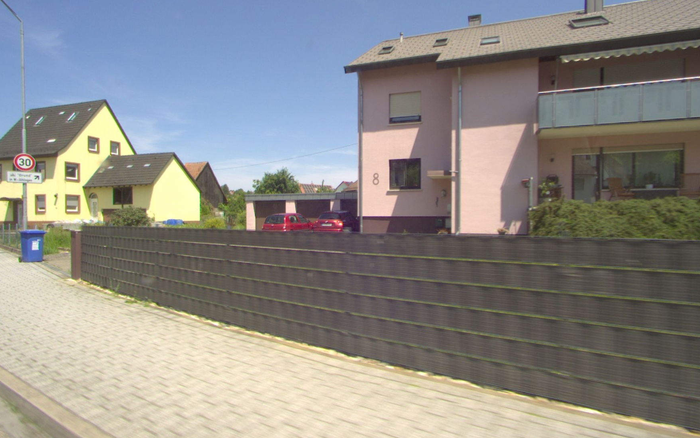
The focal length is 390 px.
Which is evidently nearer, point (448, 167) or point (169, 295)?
point (169, 295)

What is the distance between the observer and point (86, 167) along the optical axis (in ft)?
120

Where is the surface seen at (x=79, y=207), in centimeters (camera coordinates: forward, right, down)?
(3611, -2504, -104)

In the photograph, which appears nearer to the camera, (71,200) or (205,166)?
(71,200)

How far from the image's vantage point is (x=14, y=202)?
36.2 m

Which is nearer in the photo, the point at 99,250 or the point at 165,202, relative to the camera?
the point at 99,250

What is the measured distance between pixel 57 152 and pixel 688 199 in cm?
4216

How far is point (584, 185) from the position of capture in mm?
18973

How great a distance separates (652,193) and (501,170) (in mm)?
4889

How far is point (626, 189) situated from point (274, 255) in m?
14.4

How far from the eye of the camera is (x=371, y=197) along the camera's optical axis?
1801cm

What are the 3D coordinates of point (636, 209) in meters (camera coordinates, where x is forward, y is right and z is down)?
(11.40, 8.23, -0.25)

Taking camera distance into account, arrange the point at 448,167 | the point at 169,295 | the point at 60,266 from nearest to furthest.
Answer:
1. the point at 169,295
2. the point at 60,266
3. the point at 448,167

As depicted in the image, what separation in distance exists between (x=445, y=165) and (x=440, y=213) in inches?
78.2

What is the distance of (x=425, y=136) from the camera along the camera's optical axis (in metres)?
17.2

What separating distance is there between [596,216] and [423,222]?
6.90 m

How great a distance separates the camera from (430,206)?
1711cm

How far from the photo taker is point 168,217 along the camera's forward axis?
118 feet

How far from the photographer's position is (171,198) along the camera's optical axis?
36232 millimetres

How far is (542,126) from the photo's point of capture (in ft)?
44.0

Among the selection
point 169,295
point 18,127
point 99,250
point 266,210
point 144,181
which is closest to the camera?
point 169,295

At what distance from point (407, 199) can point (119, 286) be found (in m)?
12.4

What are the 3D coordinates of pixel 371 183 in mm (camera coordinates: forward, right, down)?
(17999, 966, -1560)
